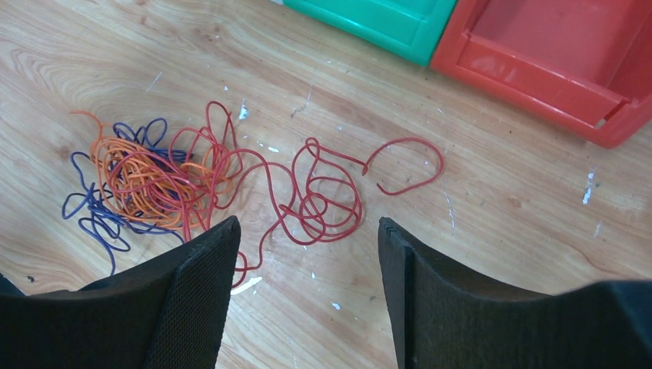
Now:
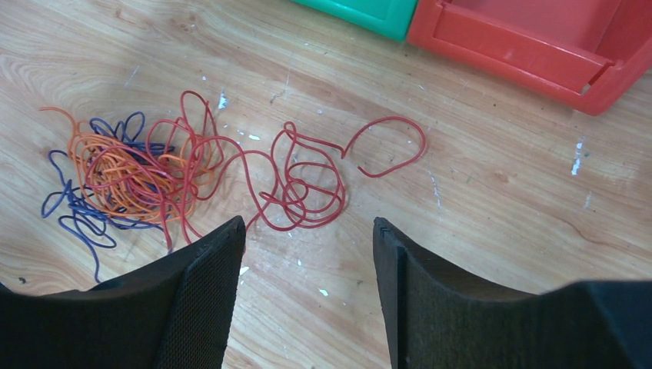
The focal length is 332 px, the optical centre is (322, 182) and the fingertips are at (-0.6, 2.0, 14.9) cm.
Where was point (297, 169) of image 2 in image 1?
[315, 183]
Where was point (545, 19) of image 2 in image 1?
[560, 53]
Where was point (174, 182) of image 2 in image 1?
[194, 190]
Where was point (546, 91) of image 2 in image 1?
[561, 122]
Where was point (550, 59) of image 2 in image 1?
[567, 93]
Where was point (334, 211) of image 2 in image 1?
[350, 227]
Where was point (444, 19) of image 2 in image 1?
[468, 49]
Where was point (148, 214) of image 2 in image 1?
[164, 220]
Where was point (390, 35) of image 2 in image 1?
[414, 60]
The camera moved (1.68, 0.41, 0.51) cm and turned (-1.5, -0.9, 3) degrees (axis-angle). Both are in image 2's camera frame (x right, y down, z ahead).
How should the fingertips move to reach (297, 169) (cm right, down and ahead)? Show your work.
In image 1: (315, 183)
Lens distortion: small
Corrected for the turn = (315, 183) rotated by (1.5, 0.9, -3) degrees = (320, 175)
Shift in x = 320 - 297 = 23 px
Pixels from centre = 320 - 322 = -2 px
Depth = (focal length * move right - pixels from centre * move ahead) / shift = (332 * 1.68 - (-2) * 0.51) / 23 = (557.76 - (-1.02)) / 23 = 558.78 / 23 = 24.3 cm
Right of the camera = (x - centre x) * depth / focal length = (297 - 322) * 24.3 / 332 = -1.8 cm
Down from the camera = (y - centre y) * depth / focal length = (169 - 182) * 24.3 / 332 = -1.0 cm
Offset = (right, down, depth) - fingertips = (-1.8, -1.0, 24.3) - (-0.6, 2.0, 14.9) = (-1.2, -3.0, 9.4) cm
Between the fingers? no
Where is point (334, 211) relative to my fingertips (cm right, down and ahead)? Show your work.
In image 1: (350, 227)
Lens distortion: small
Corrected for the turn = (350, 227) rotated by (1.5, 0.9, -3) degrees = (357, 217)
Shift in x = 357 - 334 = 23 px
Pixels from centre = 357 - 322 = 35 px
Depth = (focal length * move right - pixels from centre * move ahead) / shift = (332 * 1.68 - 35 * 0.51) / 23 = (557.76 - 17.85) / 23 = 539.91 / 23 = 23.5 cm
Right of the camera = (x - centre x) * depth / focal length = (334 - 322) * 23.5 / 332 = 0.8 cm
Down from the camera = (y - centre y) * depth / focal length = (211 - 182) * 23.5 / 332 = 2.1 cm
Offset = (right, down, depth) - fingertips = (0.8, 2.1, 23.5) - (-0.6, 2.0, 14.9) = (1.4, 0.1, 8.6) cm
Between the fingers? no
